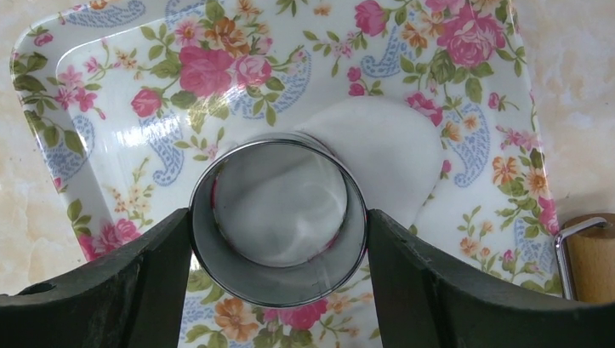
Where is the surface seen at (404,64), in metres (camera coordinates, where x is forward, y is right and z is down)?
(0.173, 0.045, -0.051)

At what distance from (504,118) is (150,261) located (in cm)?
16.7

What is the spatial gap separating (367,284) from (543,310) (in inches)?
5.90

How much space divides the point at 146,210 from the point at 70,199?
33 millimetres

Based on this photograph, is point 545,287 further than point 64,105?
Yes

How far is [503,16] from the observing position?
16.2 centimetres

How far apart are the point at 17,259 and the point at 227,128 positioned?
12.5 cm

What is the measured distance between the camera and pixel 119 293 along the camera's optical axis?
0.074 meters

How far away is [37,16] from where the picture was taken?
0.519 ft

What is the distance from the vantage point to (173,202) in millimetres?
175

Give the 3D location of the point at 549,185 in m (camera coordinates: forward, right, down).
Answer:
(0.193, 0.124, 0.006)

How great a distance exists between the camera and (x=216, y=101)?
6.61 inches

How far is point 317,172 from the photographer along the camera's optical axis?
0.167 meters

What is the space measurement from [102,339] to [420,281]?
2.66 inches

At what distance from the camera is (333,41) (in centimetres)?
16.8

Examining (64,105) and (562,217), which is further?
(562,217)

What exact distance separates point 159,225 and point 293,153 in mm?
67

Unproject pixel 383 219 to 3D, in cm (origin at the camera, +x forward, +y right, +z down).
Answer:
(13.2, 2.7, 1.6)

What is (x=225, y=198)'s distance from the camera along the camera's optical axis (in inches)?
6.51

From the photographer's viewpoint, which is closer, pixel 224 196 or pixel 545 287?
pixel 224 196

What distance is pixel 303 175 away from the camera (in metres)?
0.167
